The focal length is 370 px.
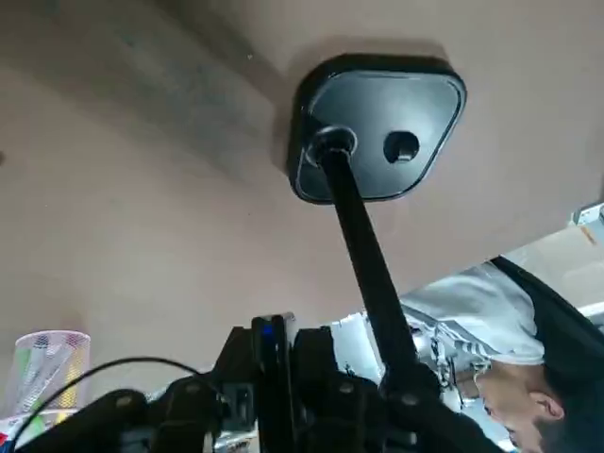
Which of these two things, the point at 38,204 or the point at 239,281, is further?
the point at 239,281

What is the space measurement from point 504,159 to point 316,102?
226 millimetres

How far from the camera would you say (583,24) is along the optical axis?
0.803 feet

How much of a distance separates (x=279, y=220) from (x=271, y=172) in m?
0.070

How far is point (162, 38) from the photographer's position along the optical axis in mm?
194

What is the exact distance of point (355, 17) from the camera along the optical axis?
0.207 metres

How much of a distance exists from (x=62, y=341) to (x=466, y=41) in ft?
1.748

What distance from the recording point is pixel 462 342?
2.577 feet

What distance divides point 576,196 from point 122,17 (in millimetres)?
519

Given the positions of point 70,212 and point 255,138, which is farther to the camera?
point 70,212

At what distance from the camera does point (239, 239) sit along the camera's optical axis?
37.2 cm

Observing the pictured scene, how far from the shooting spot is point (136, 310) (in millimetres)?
451

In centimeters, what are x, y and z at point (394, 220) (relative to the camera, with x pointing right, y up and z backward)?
(9.9, 1.1, -40.7)

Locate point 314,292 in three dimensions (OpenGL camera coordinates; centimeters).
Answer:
(1.4, -8.9, -53.0)

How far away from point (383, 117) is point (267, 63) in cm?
8.7

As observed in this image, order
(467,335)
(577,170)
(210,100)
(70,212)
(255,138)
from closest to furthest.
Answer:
1. (210,100)
2. (255,138)
3. (70,212)
4. (577,170)
5. (467,335)

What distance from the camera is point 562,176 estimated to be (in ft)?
1.336

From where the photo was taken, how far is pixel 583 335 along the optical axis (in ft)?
2.378

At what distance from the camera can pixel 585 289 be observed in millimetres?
1743

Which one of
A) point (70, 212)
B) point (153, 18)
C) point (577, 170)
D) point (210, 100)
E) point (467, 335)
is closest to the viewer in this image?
point (153, 18)

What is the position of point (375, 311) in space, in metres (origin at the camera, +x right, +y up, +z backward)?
(0.038, -0.044, -0.198)

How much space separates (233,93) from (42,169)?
141mm
